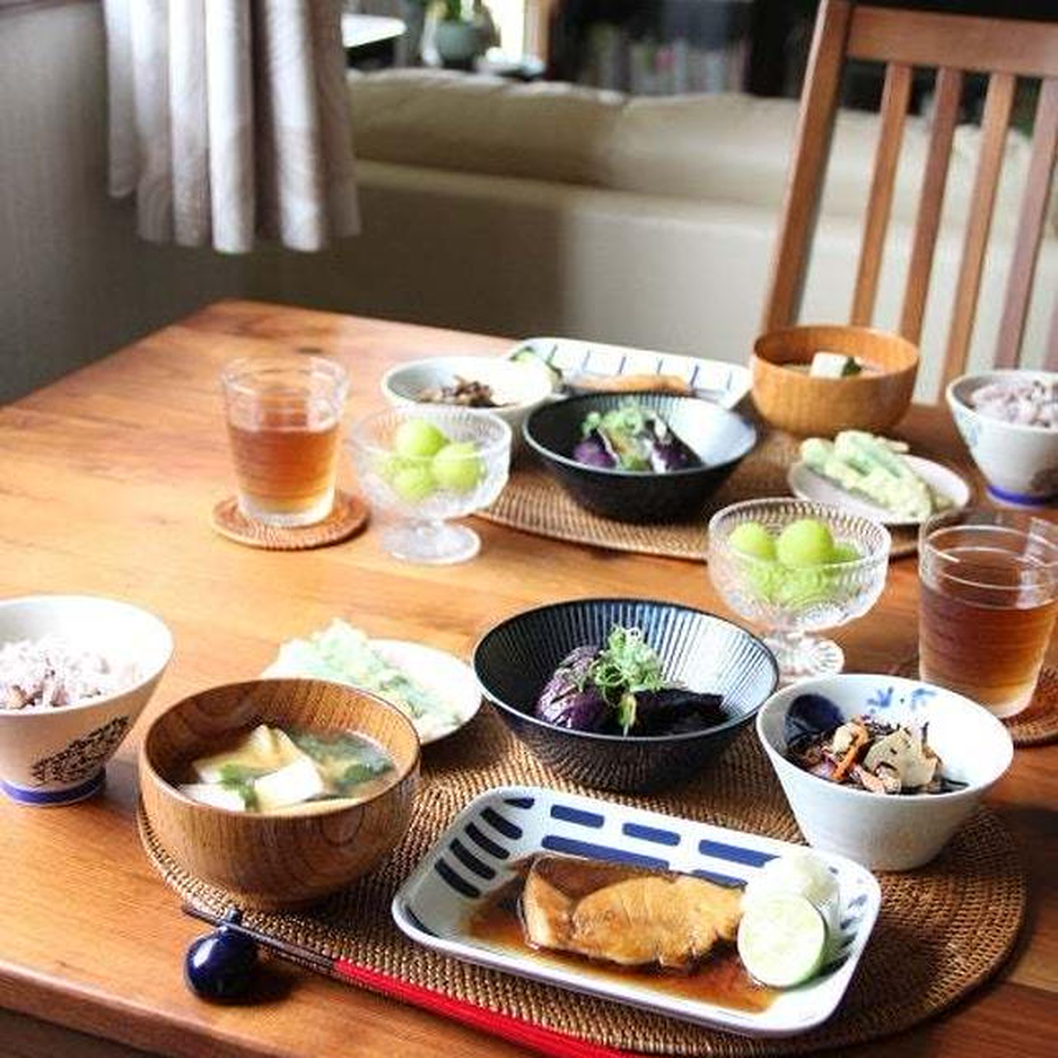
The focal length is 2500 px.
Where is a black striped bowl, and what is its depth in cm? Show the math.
Position in the image: (681, 658)
Edges: (480, 681), (774, 688)
Span in pixels = sqrt((774 - 480)^2 + (688 - 681)^2) = 294 px
Real span: about 14.7 cm
Distance from the camera = focal length * real span / span in pixels = 2500 * 14.7 / 294 = 125.0 cm
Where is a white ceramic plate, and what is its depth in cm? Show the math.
Position in the image: (617, 840)
Edges: (425, 857), (865, 946)
Span in pixels = sqrt((865 - 425)^2 + (946 - 857)^2) = 449 px
Real span: about 20.2 cm
Distance from the camera = focal length * real span / span in pixels = 2500 * 20.2 / 449 = 112.5 cm
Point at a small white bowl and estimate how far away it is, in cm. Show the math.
Position in the image: (890, 814)
Edges: (781, 781), (1012, 757)
Span in pixels = sqrt((1012 - 781)^2 + (781 - 757)^2) = 232 px
Real span: about 10.6 cm
Distance from the camera = focal length * real span / span in pixels = 2500 * 10.6 / 232 = 114.2 cm
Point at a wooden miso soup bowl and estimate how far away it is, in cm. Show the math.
Position in the image: (275, 835)
Edges: (142, 789), (414, 795)
Span in pixels = sqrt((414 - 142)^2 + (795 - 789)^2) = 272 px
Real span: about 11.6 cm
Distance from the camera = focal length * real span / span in pixels = 2500 * 11.6 / 272 = 106.6 cm
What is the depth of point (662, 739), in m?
1.162
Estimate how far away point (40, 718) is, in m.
1.127
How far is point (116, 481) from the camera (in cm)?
155.5
